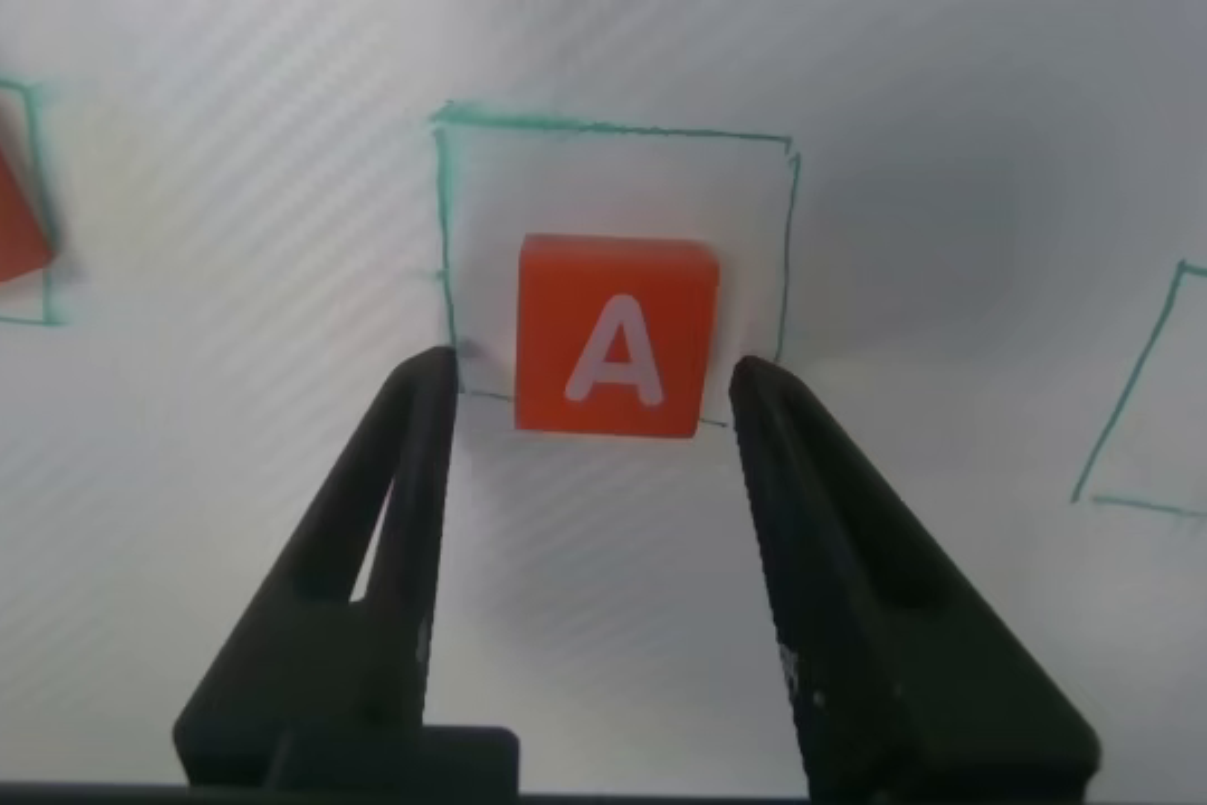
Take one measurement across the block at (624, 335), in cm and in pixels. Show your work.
Physical span ≈ 2.9 cm
Edge pixels: (520, 331), (710, 340)
Apparent span = √((710 − 520)² + (340 − 331)²) = 190 px
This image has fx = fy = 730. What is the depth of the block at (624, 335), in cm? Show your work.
Distance from the camera = focal length × physical span ÷ apparent span = 730 × 2.9 ÷ 190 = 11.1 cm
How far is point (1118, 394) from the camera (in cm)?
12.8
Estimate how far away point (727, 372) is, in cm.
13.0
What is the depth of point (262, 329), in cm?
13.0
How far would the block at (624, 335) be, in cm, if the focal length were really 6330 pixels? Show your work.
Distance from the camera = focal length × physical span ÷ apparent span = 6330 × 2.9 ÷ 190 = 96.6 cm
